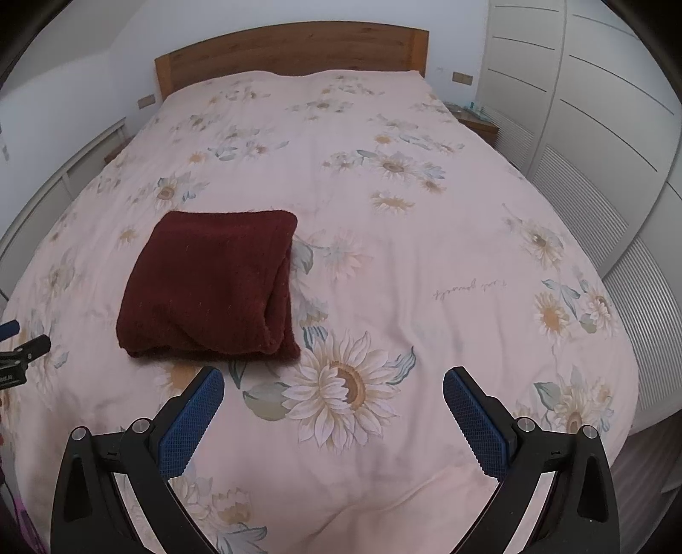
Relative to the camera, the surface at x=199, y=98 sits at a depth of 38.5 inches.
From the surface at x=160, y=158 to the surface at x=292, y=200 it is 25.3 inches.
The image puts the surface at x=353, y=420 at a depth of 10.2 inches.
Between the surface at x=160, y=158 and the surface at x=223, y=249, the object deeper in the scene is the surface at x=160, y=158.
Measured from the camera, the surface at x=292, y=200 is 18.8 inches away.
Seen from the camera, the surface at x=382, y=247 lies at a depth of 15.8 inches.
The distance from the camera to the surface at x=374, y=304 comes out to 13.6 inches.
